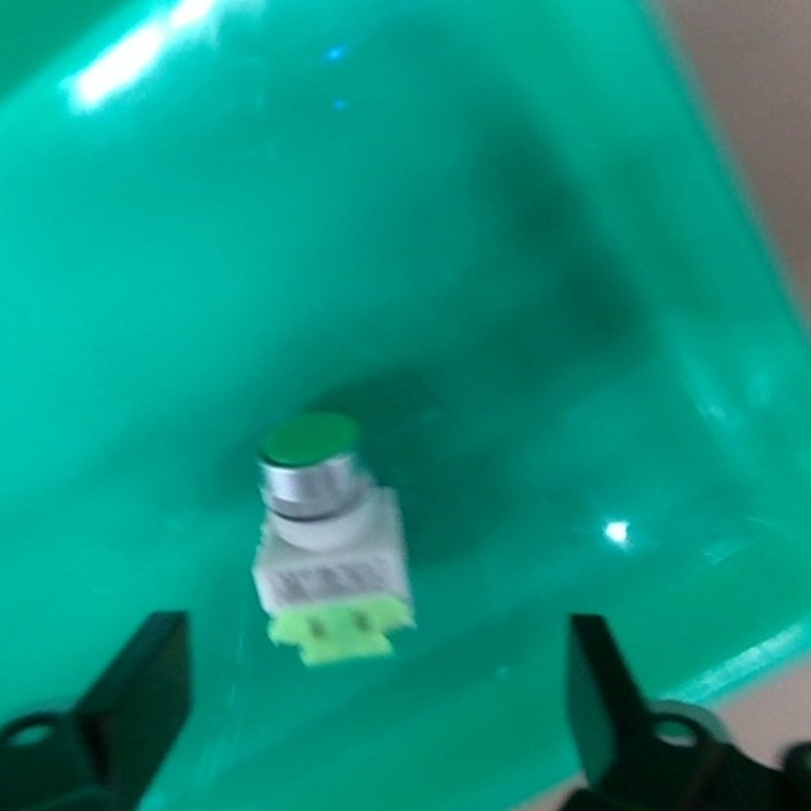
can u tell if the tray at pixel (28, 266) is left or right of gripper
left
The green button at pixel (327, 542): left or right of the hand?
For the green button at pixel (327, 542), it's left.
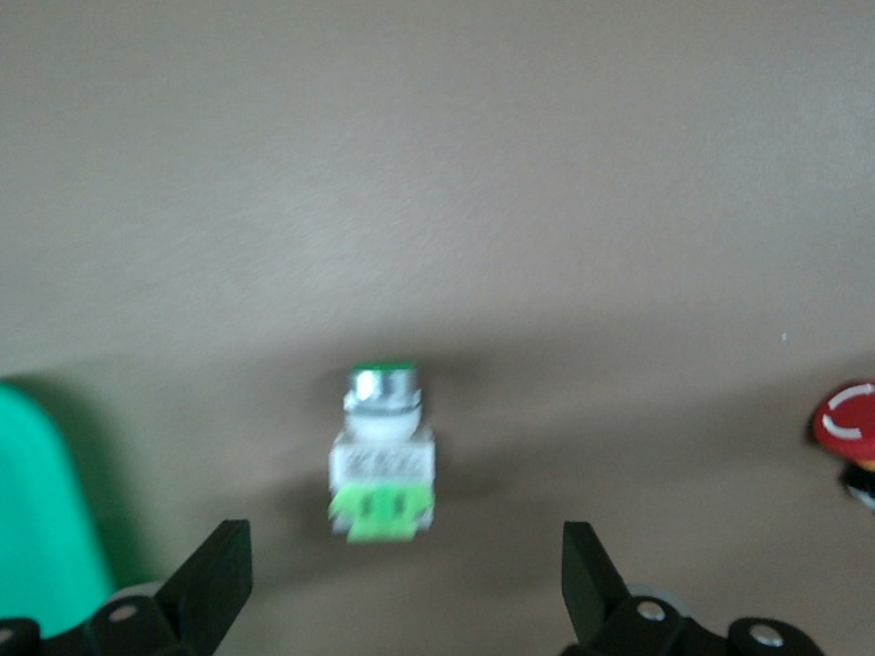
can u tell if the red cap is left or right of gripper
right
